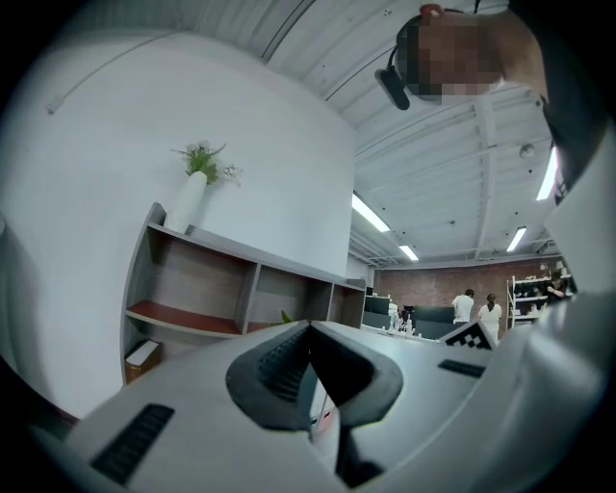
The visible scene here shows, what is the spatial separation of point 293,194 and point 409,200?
237.5cm

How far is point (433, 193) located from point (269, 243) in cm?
256.4

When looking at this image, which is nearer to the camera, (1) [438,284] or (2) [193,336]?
(2) [193,336]

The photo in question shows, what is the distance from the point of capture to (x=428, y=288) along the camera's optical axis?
3824 millimetres

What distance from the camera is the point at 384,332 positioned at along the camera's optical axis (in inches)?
78.63

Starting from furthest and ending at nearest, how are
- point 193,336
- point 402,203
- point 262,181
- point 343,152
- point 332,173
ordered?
point 402,203
point 343,152
point 332,173
point 262,181
point 193,336

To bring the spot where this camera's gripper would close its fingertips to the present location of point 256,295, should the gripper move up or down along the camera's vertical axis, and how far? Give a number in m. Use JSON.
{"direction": "down", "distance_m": 0.113}

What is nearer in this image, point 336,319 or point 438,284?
point 336,319

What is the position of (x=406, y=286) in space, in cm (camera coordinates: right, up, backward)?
(349.0, -129.4, -440.6)

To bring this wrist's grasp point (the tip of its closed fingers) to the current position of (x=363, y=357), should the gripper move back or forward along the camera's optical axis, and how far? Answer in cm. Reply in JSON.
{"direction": "back", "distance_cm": 4.9}

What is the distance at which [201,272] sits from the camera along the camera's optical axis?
39.8cm

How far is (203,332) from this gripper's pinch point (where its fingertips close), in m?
0.34

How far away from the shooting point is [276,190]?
605 millimetres

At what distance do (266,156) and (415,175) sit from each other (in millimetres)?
2056

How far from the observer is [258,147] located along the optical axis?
1.857ft

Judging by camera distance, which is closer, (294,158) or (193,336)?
(193,336)

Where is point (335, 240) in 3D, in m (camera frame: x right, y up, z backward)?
(0.161, 0.052, -0.800)

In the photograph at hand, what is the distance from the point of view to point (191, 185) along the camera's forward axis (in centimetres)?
33.2

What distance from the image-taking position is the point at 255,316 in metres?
0.49

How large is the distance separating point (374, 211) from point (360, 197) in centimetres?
39.0

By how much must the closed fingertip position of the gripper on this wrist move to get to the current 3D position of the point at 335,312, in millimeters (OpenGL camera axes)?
(145, -282, -619)

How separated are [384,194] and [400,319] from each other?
2.10 metres

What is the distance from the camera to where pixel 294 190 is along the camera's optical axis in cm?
66.2

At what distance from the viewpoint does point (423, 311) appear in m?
1.73

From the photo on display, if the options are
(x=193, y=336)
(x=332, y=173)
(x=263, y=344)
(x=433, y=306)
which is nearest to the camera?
(x=263, y=344)

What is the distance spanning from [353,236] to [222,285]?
3.51m

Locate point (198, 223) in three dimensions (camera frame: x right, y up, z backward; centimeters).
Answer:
(-35.7, 8.5, -41.3)
